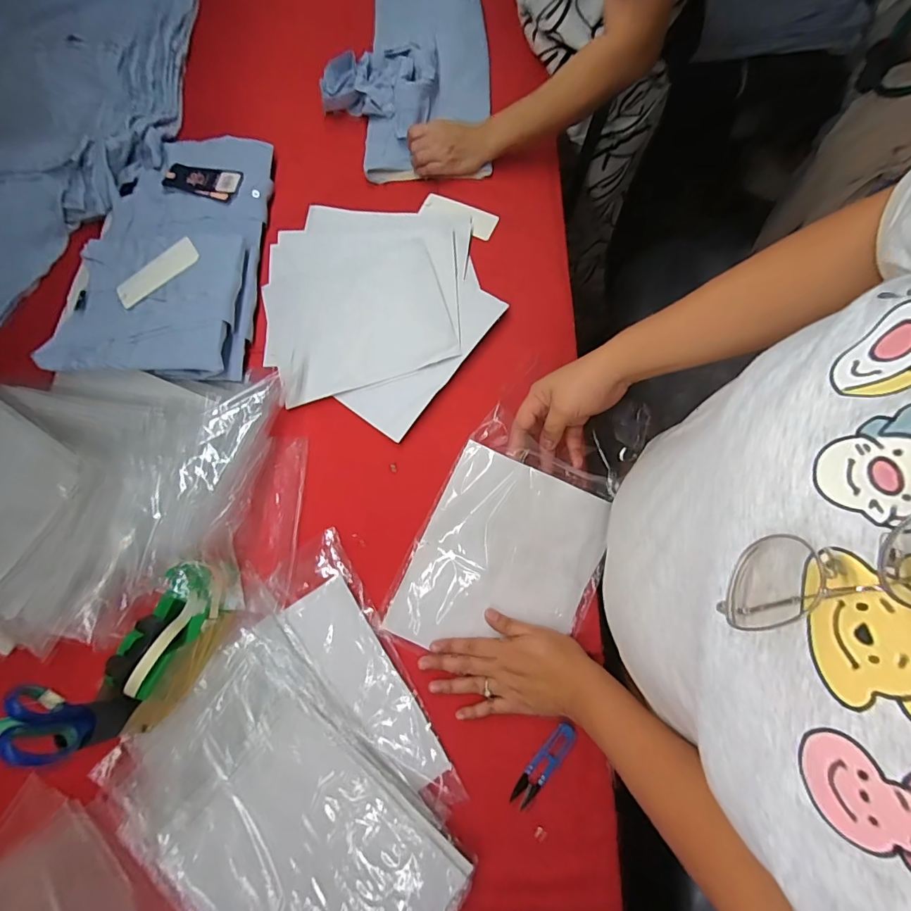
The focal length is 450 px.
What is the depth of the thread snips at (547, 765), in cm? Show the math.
Opposite edges: (570, 723), (510, 803)
Physical span ≈ 11.3 cm
Span in pixels = √((570 − 510)² + (803 − 723)²) = 100 px
Depth = focal length × physical span / span in pixels = 450 × 11.3 / 100 = 50.9 cm
